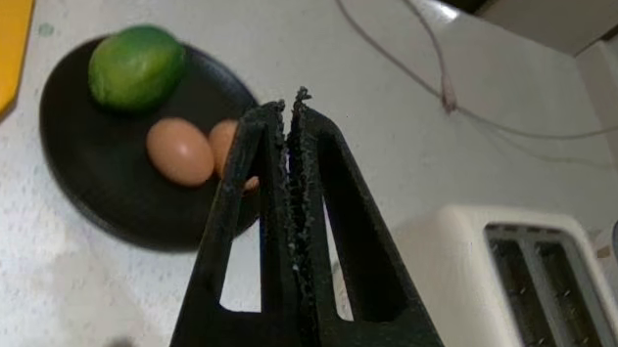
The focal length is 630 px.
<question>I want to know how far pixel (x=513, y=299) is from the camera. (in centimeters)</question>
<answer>40 centimeters</answer>
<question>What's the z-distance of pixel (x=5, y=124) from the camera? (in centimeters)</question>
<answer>45 centimeters</answer>
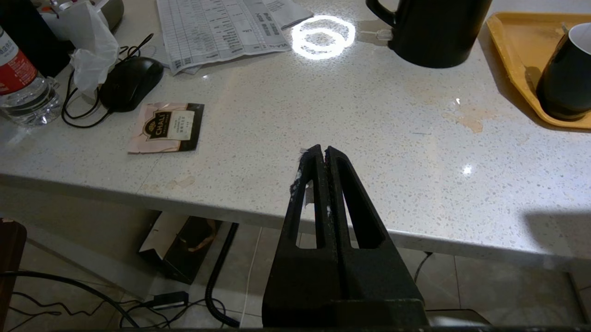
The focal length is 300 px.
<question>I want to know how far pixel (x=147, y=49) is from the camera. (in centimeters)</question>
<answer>51 centimeters</answer>
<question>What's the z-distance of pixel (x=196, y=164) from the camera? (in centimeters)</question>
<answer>38 centimeters</answer>
